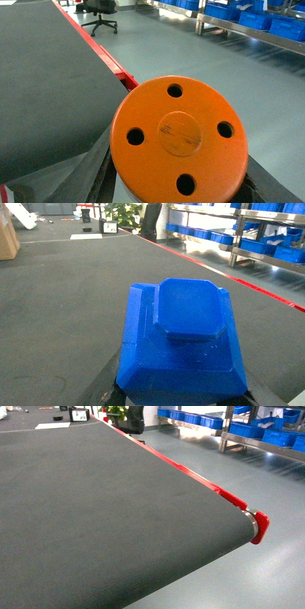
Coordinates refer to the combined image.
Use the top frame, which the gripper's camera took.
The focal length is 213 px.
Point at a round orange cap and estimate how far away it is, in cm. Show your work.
Pixel: (178, 134)
Edge pixels: (110, 139), (246, 139)
Apparent size = 246 - 110 = 136 px
True size ≈ 4.4 cm
Distance = focal length × true size / apparent size = 213 × 4.4 / 136 = 6.9 cm
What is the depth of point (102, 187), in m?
0.067
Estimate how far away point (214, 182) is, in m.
0.062
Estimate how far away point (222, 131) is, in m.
0.071
